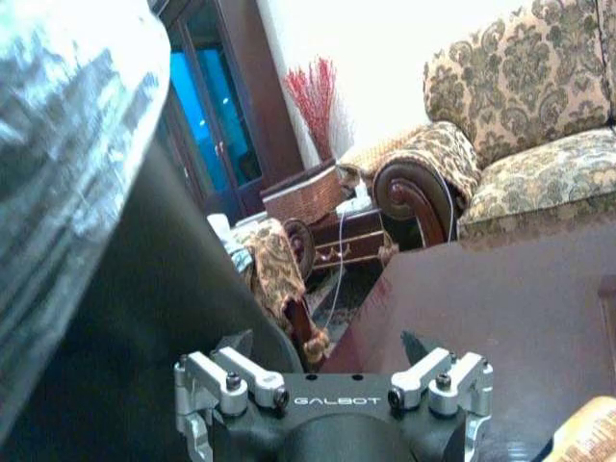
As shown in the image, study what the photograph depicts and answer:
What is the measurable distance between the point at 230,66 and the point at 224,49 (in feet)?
0.329

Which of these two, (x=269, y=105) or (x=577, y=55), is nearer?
(x=577, y=55)

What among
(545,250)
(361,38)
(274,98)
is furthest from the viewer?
(274,98)

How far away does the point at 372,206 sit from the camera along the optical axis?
5.312 feet

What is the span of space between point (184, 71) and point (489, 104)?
2369 mm

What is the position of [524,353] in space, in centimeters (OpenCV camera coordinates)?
(31.3, 12.8, 45.1)

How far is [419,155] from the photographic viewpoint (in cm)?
134.1

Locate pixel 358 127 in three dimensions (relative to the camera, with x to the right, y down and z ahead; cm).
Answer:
(37.2, -62.6, 239.2)

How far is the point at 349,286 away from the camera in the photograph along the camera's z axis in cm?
181.9

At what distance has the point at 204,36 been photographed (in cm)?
247.4

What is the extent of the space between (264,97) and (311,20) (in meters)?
0.567

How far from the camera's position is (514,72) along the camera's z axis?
59.41 inches

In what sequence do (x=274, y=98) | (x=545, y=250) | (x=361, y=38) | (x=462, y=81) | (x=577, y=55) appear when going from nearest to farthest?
1. (x=545, y=250)
2. (x=577, y=55)
3. (x=462, y=81)
4. (x=361, y=38)
5. (x=274, y=98)

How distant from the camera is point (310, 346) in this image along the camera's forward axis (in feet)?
3.911

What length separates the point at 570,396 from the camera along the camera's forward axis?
36.8 cm

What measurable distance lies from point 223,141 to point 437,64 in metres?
1.741

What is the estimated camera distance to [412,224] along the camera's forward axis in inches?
56.01

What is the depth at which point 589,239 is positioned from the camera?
62.0cm

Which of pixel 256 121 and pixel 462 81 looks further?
pixel 256 121

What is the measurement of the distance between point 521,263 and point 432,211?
0.686 metres

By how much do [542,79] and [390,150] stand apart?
73.9cm

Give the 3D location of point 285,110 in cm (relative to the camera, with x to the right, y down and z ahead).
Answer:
(-21.1, -81.1, 267.3)

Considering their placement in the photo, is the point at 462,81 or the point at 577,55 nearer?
the point at 577,55
